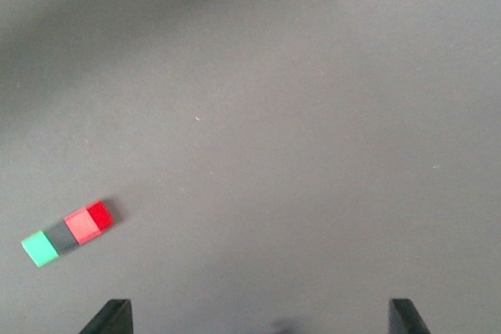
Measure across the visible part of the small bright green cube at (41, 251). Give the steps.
Real size ≈ 4.0 cm
Opposite edges: (31, 236), (48, 261)
Size in the image = sqrt((48 - 31)^2 + (261 - 236)^2) = 30 px
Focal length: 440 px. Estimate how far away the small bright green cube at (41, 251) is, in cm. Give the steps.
Distance = focal length * real size / size in the image = 440 * 4.0 / 30 = 58.7 cm
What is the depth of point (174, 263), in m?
0.576
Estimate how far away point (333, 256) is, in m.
0.554
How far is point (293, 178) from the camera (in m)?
0.536
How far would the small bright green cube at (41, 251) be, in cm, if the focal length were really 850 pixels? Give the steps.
Distance = focal length * real size / size in the image = 850 * 4.0 / 30 = 113.3 cm
